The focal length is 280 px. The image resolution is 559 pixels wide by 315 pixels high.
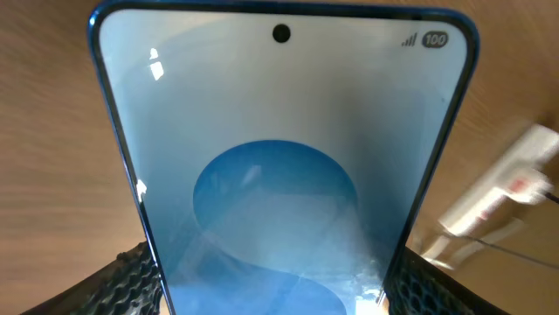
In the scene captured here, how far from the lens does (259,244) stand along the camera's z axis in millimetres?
80

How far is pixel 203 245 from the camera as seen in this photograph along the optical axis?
8.1cm

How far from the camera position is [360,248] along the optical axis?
0.264 ft

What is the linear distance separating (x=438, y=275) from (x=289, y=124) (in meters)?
0.054

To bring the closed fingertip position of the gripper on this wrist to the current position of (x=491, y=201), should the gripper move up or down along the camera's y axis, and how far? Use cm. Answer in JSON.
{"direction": "down", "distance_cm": 3.6}

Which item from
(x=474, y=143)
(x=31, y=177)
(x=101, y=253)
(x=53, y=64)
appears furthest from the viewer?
(x=474, y=143)

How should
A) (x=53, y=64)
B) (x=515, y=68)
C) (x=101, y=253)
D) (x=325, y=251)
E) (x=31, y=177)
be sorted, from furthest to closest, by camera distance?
(x=515, y=68) > (x=101, y=253) > (x=31, y=177) > (x=53, y=64) > (x=325, y=251)

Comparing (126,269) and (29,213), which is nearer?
(126,269)

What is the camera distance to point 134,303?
77mm

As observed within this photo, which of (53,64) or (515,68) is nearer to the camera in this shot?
(53,64)

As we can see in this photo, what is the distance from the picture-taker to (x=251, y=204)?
73mm

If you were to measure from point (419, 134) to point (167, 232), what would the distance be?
69mm

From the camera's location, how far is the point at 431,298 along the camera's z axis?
0.231 feet

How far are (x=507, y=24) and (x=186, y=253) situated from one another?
1.014ft

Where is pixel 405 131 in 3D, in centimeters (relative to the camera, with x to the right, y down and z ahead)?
(2.7, -0.6, 6.2)

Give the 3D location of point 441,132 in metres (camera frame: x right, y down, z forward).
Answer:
(0.035, -0.006, 0.062)

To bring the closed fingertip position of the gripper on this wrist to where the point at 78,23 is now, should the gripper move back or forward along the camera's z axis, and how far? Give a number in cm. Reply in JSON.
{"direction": "forward", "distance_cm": 2.6}

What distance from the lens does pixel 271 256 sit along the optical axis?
83 mm

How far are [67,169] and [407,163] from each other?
0.577 ft

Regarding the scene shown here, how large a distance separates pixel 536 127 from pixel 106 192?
53.9cm

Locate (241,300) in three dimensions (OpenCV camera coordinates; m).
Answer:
(-0.013, 0.047, 0.093)

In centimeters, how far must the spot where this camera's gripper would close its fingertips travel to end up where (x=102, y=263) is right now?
18.5

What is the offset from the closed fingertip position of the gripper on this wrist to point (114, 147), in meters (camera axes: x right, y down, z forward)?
(-0.094, -0.040, 0.067)

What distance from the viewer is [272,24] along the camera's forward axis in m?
0.052

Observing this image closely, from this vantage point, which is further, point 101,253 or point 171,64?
point 101,253

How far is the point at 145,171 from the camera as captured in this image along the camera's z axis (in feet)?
0.224

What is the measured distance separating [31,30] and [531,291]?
968 millimetres
